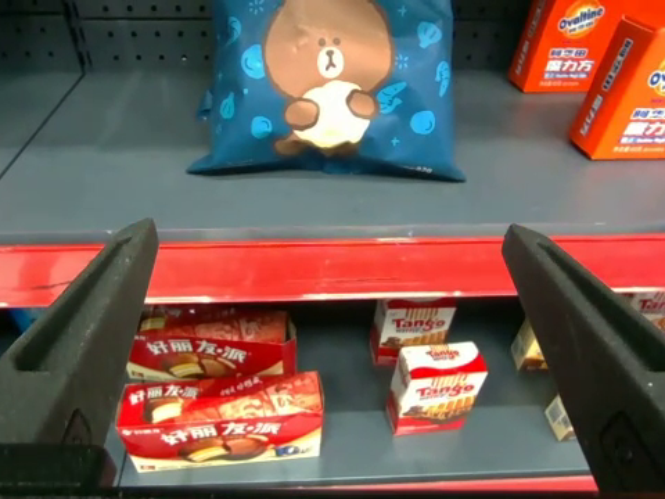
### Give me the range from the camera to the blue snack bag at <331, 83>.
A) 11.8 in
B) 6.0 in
A

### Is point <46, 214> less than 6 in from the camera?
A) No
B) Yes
A

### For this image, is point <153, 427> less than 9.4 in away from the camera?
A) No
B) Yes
A

